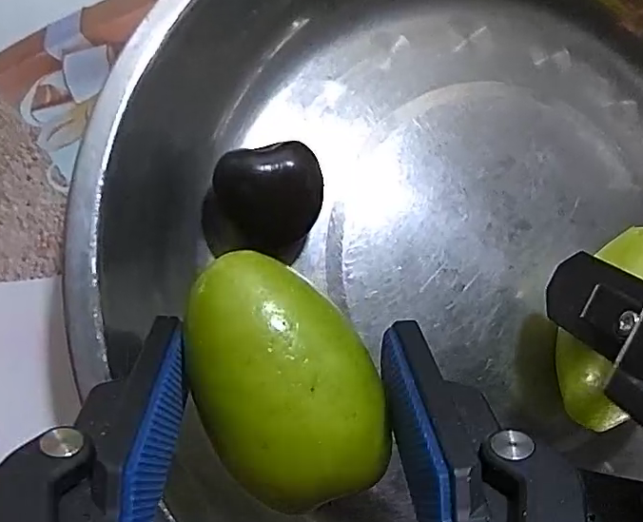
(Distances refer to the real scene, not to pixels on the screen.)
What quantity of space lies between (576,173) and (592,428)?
0.261ft

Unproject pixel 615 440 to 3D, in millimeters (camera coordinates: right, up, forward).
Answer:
(90, -58, 158)

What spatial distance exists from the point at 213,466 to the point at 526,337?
9.2 cm

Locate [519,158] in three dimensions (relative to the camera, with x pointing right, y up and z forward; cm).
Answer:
(6.1, 3.0, 17.1)

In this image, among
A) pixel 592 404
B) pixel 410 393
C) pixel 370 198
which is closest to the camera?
pixel 410 393

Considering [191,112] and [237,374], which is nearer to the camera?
[237,374]

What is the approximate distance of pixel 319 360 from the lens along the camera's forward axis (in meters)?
0.099

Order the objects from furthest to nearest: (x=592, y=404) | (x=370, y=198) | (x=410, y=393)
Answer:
(x=370, y=198) → (x=592, y=404) → (x=410, y=393)

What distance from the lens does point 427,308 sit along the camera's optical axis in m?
0.157

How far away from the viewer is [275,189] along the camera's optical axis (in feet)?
0.445

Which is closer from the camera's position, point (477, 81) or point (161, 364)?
point (161, 364)

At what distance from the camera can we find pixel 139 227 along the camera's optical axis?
12.8 cm

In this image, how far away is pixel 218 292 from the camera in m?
0.104

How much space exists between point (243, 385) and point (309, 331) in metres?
0.015

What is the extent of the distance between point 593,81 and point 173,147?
142mm

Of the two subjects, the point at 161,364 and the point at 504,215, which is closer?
the point at 161,364

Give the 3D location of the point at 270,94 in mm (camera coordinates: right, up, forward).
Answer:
(-14, 46, 158)

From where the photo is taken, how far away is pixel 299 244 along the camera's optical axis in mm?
155

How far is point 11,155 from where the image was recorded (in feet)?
0.479

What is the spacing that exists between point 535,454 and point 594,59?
0.159 meters

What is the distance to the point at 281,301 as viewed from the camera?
0.340 ft

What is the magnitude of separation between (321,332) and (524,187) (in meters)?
0.097

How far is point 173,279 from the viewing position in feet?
0.452
